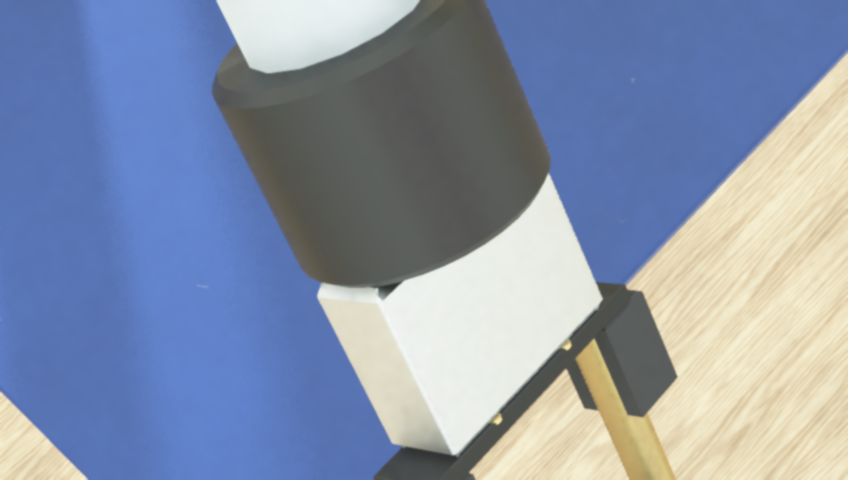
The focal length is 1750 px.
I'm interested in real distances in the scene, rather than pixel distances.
### What's the length of the vector from the spot at 666,372 to the spot at 707,410? Reply in plain English.
Just about 89.7 cm.

### Could you estimate how far the spot at 521,147 is from the camera? Reply in plain English.
That's 45.0 cm.

### Does the camera see the spot at 359,424 at a greater distance than the spot at 469,300? (yes/no)
Yes.

### How much distance separates the camera from the spot at 303,224? Reply in plain English.
About 44.9 cm from the camera.

